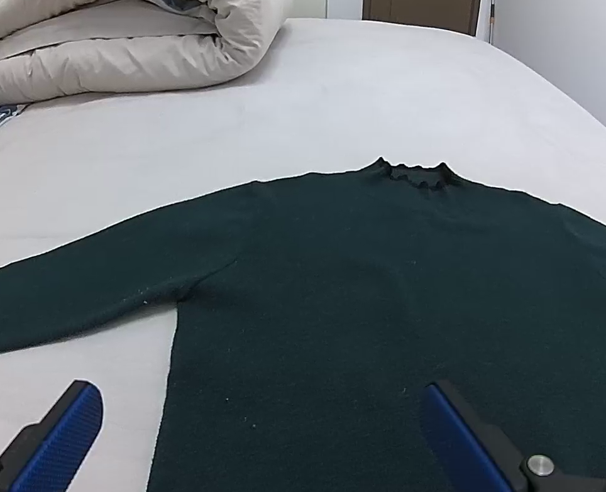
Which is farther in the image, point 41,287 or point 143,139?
point 143,139

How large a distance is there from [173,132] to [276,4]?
0.384 m

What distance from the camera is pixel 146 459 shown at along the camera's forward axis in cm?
20.9

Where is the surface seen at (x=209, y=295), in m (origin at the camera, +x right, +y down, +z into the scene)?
(-0.077, 0.040, 0.308)

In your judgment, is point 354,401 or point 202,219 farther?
point 202,219

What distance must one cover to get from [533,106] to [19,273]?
978mm

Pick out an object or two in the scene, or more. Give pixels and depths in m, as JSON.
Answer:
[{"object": "rolled beige duvet", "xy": [133, 18], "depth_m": 0.653}, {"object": "dark green long-sleeved sweater", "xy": [353, 288], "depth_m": 0.310}, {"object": "bed", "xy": [385, 100], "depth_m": 0.667}]

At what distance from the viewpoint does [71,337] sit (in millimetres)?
275

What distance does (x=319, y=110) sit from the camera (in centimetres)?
62.0

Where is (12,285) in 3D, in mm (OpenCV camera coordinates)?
(-290, 36, 306)

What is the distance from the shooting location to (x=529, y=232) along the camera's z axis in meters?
0.370

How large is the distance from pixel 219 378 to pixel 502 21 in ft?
9.212

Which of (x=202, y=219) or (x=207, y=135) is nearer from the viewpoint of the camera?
(x=202, y=219)

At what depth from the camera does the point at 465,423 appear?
86 mm

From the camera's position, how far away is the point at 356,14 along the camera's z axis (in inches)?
93.22

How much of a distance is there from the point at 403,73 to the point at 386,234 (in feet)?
1.980

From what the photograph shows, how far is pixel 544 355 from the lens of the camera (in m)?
0.265

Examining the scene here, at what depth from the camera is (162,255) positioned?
0.343 m
